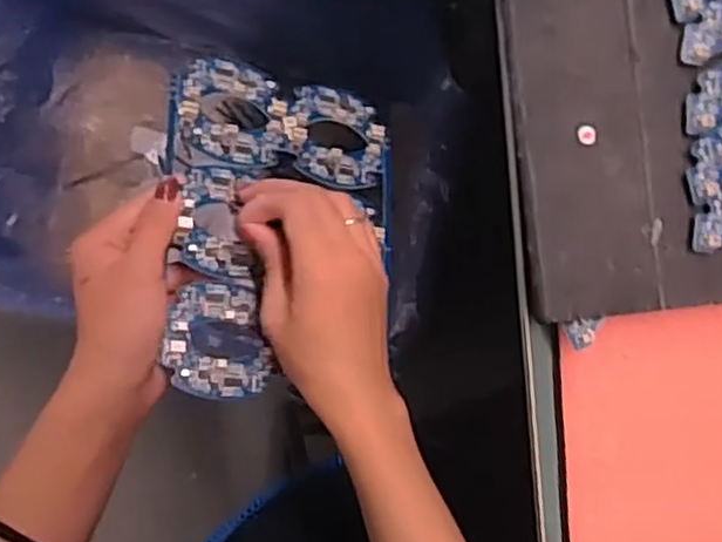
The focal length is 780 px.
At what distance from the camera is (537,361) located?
414mm

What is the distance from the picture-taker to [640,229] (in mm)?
385

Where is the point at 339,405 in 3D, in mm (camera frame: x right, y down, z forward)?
(-11, 75, 422)

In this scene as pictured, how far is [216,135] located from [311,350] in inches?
5.85

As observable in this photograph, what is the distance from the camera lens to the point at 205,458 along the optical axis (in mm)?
1092

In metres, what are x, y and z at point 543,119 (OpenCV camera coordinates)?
(0.091, -0.073, 0.392)

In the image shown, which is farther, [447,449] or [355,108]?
[447,449]

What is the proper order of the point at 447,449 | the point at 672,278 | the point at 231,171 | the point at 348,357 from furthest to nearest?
the point at 447,449, the point at 231,171, the point at 348,357, the point at 672,278

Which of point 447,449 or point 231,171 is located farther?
point 447,449

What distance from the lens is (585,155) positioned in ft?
1.279

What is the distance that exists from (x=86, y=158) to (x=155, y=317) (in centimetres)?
77.6

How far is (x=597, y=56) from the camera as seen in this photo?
1.302 ft

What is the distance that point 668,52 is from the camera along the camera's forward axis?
0.392 m

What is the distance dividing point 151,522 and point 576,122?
901 mm

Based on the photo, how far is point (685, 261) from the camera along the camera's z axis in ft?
1.253

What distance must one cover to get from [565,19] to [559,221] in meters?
0.099

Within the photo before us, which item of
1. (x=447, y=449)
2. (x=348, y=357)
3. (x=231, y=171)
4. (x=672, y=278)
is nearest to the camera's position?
(x=672, y=278)

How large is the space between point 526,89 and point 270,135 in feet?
0.564

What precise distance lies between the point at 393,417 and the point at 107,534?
79.1 cm

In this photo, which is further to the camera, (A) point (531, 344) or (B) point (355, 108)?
(B) point (355, 108)

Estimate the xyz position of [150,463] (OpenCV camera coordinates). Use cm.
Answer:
(-29.2, 27.4, 108.9)

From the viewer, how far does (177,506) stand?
1083 mm

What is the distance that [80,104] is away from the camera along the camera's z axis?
1.124 metres
